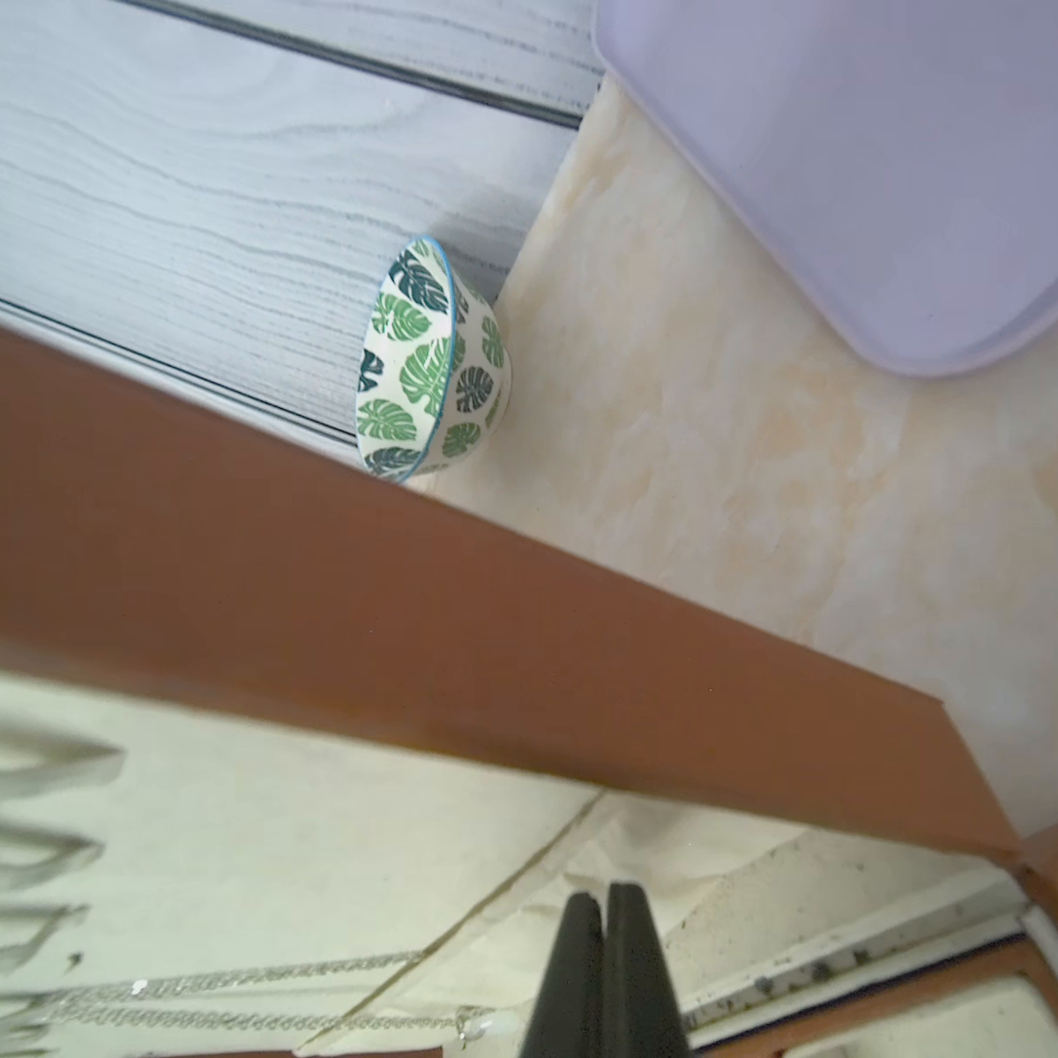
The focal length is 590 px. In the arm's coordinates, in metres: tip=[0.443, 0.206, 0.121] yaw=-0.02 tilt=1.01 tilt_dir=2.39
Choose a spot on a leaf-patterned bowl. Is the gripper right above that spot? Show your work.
Leaf-patterned bowl: at (422, 368)
Where the gripper would land: (895, 799)
Error right in the picture ~ -0.248 m
Error up in the picture ~ 0.192 m
Picture right, in the arm's axes = (cos(yaw), sin(yaw)) = (cos(-0.02), sin(-0.02)) = (1.000, -0.020)
Picture up, in the arm's axes = (-sin(yaw), cos(yaw)) = (0.020, 1.000)
Move = error right * picture right + error up * picture up = -0.248 * (1.000, -0.020) + 0.192 * (0.020, 1.000) = (-0.244, 0.197) m
Goal = tip + move = (0.443, 0.206) + (-0.244, 0.197) = (0.199, 0.403) m
Distance to move = sqrt((-0.244)**2 + 0.197**2) = 0.314 m
Lined up (within 0.02 m)? 0.314 >= 0.02, so no
